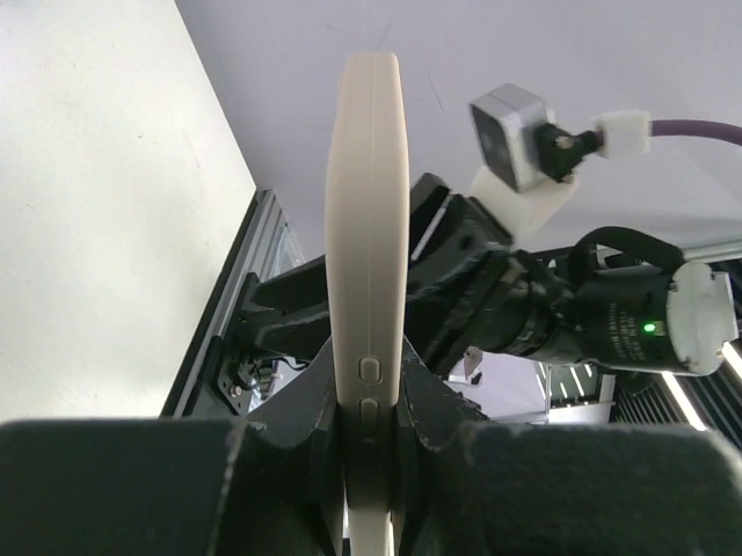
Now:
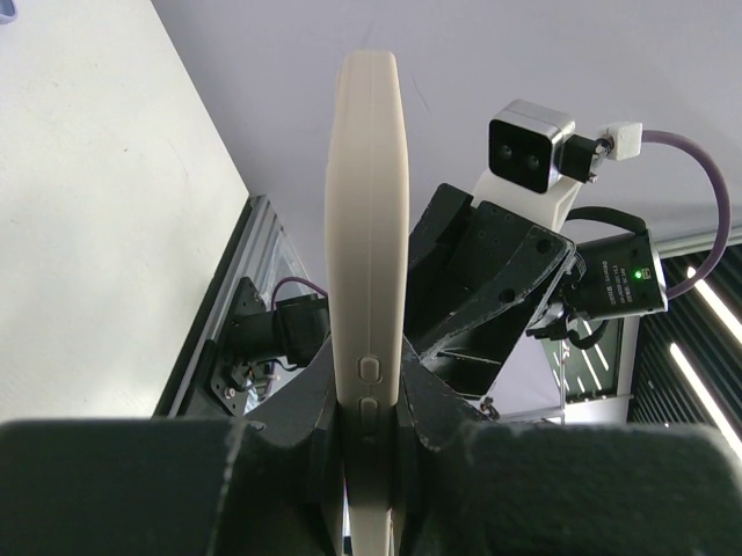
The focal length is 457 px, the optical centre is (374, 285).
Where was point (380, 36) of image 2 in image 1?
[399, 34]
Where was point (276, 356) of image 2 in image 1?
[282, 354]
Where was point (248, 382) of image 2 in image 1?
[253, 381]
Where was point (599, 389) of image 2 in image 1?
[582, 395]
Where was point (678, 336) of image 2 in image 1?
hidden
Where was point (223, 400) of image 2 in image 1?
[229, 398]
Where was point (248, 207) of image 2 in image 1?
[254, 202]
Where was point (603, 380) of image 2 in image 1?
[586, 386]
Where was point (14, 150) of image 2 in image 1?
[31, 131]
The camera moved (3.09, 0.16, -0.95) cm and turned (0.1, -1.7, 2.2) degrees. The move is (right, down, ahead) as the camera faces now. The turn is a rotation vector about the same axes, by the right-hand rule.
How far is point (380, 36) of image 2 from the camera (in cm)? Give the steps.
Same point in image 1: (399, 34)
Lens distortion: small
With the camera's turn undone = (399, 34) rotated by (-0.1, 1.7, -2.2) degrees = (403, 34)
Parallax in x = 403 − 380 = 23 px
Pixels from centre = 403 − 374 = 29 px
Depth = (focal length × move right − pixels from centre × move ahead) ÷ parallax = (457 × 3.09 − 29 × (-0.95)) ÷ 23 = (1412.13 − (-27.55)) ÷ 23 = 1439.68 ÷ 23 = 62.6 cm
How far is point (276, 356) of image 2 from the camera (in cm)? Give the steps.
Same point in image 1: (282, 354)
Lens distortion: small
With the camera's turn undone = (282, 354) rotated by (-0.1, 1.7, -2.2) degrees = (299, 358)
Parallax in x = 299 − 276 = 23 px
Pixels from centre = 299 − 374 = -75 px
Depth = (focal length × move right − pixels from centre × move ahead) ÷ parallax = (457 × 3.09 − (-75) × (-0.95)) ÷ 23 = (1412.13 − 71.25) ÷ 23 = 1340.88 ÷ 23 = 58.3 cm
